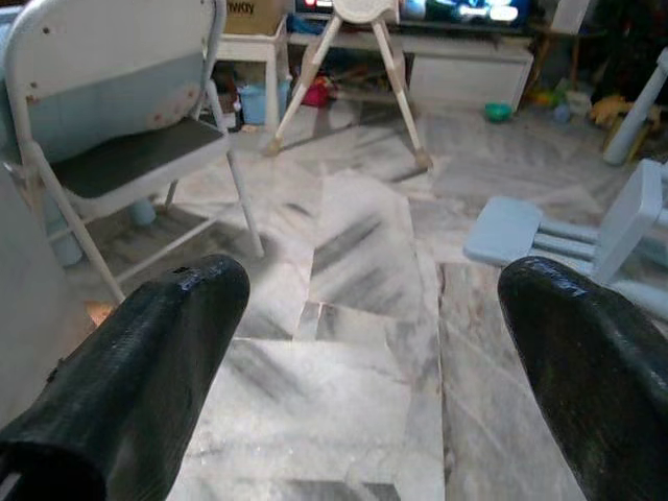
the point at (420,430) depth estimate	0.87 meters
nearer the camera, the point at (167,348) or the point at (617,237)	the point at (167,348)
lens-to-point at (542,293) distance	0.08 meters
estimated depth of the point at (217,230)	1.33 meters
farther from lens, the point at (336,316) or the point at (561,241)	the point at (561,241)
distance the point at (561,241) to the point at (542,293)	1.36 meters
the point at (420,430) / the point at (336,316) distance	0.34 meters
